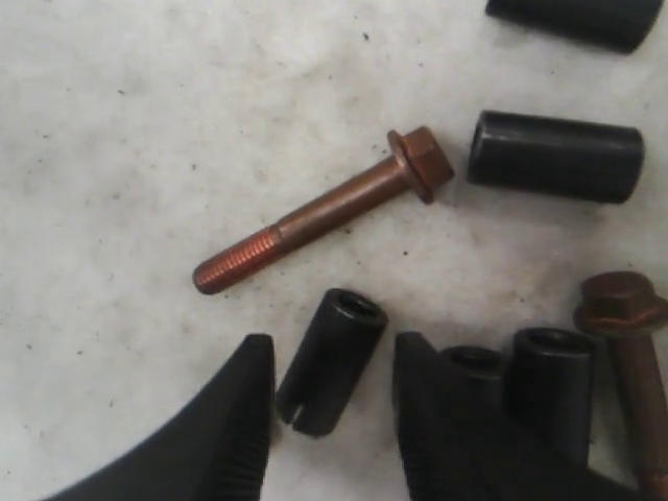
Q: Find the depth of the loose bolt at (324, 208). Reply in plain English.
A: The depth is 12.7 centimetres.
Q: Depth check: which is nearer the camera, the spot at (44, 294) or the spot at (332, 362)? Reply in plain English.
A: That's the spot at (332, 362).
Q: For the log: distance between the spot at (240, 384) and the spot at (383, 82)? Reply in plain English.
A: That's roughly 8.1 centimetres.
Q: What's the camera's distance to the spot at (383, 82)? Reply in plain English.
A: The depth is 13.0 centimetres.
Q: Please report the distance between the lens and the spot at (240, 384). Reply in plain English.
A: It's roughly 9.0 centimetres from the lens.
Q: How far does the spot at (316, 176) lie from the point of view of this shot? Reply in plain English.
A: Approximately 13.6 centimetres.
